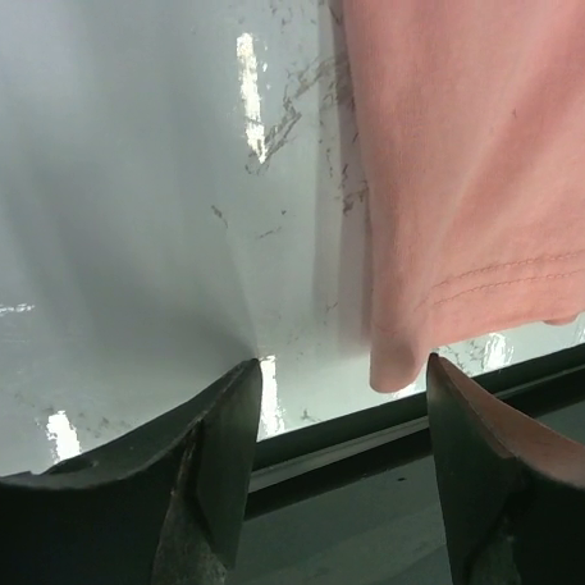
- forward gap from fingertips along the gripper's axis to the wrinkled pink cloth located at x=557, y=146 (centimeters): 5.3
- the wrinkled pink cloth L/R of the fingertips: right
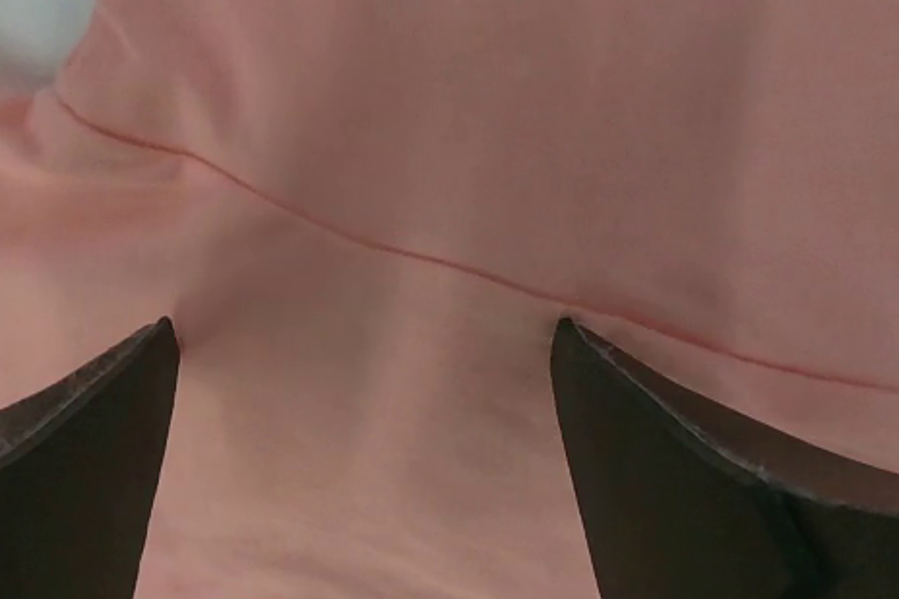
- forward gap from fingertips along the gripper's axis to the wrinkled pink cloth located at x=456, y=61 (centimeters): 3.8
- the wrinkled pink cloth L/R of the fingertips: right
